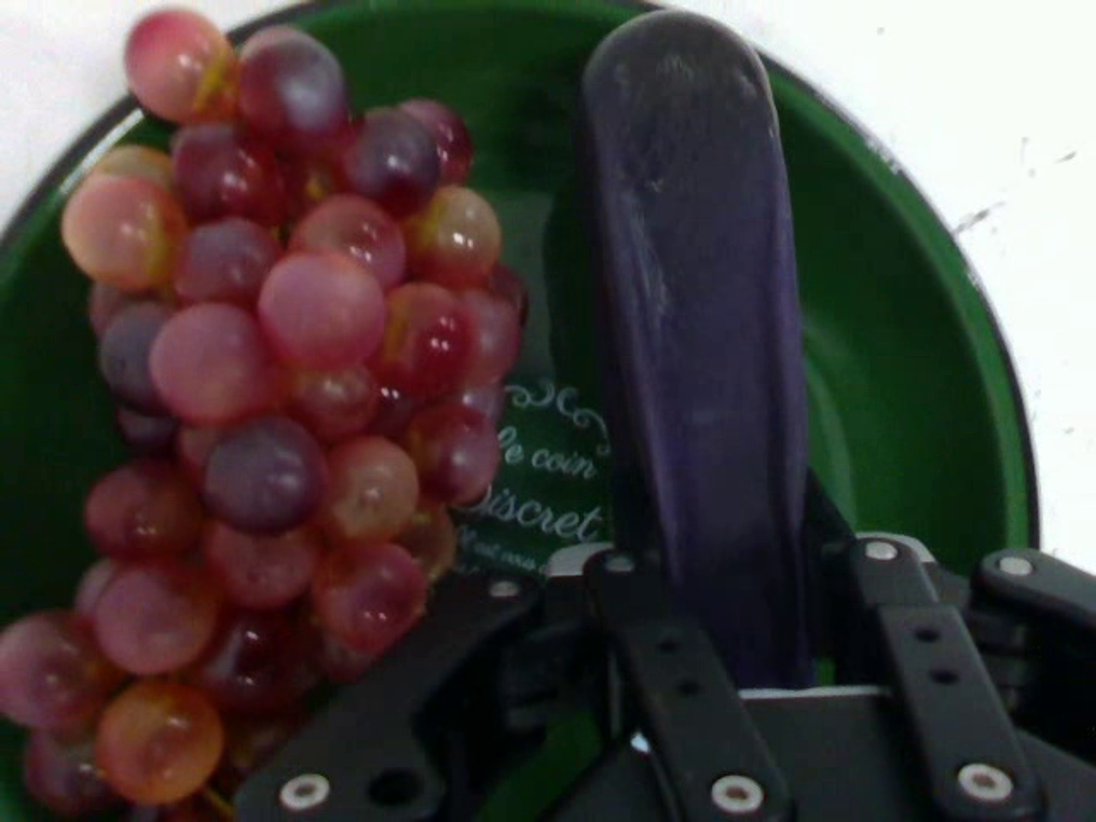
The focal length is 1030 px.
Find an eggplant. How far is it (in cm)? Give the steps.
Location: (704, 343)
Edge pixels: (604, 362), (800, 341)
Span in pixels = sqrt((800 - 604)**2 + (362 - 341)**2) = 197 px
Real span ~ 3.4 cm
Depth = focal length * real span / span in pixels = 1030 * 3.4 / 197 = 17.8 cm
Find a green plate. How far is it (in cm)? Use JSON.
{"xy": [908, 394], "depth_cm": 23.1}
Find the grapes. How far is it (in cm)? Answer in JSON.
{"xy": [274, 413], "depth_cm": 17.8}
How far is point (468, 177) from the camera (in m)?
0.24
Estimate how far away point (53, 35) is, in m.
0.25
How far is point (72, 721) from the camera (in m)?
0.18
